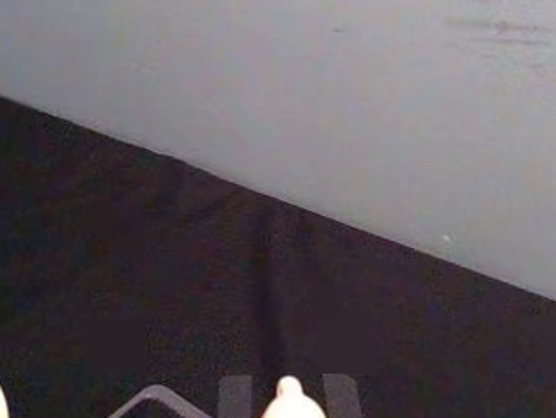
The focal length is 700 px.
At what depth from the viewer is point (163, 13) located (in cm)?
54.9

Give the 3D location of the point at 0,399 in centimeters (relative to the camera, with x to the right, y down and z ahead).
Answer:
(-11.1, 7.6, 27.7)

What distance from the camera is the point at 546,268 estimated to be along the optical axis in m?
0.43

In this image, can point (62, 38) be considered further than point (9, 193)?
Yes

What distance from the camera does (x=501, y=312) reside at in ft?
1.37

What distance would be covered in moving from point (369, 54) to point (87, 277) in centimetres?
23.7

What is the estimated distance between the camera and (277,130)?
20.68 inches

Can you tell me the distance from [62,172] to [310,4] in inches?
10.83

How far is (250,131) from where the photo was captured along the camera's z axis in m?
0.55

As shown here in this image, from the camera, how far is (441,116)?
1.411 feet

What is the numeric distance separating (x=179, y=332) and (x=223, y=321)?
0.03m

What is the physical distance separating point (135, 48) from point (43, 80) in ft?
0.55

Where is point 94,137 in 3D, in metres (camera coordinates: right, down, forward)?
(-0.175, -0.069, 0.657)

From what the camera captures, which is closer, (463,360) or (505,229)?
(463,360)

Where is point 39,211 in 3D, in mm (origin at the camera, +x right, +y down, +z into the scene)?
(-189, 2, 547)

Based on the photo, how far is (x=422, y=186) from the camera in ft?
1.52

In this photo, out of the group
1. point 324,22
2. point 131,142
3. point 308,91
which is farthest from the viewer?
point 131,142

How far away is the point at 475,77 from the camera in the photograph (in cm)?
40.4

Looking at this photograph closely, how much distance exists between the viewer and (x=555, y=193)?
0.41m

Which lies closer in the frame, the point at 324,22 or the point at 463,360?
the point at 463,360

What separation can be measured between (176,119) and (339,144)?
170mm

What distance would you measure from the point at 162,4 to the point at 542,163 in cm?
31.4

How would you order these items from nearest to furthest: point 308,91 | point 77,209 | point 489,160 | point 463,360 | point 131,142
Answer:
point 463,360 < point 489,160 < point 308,91 < point 77,209 < point 131,142
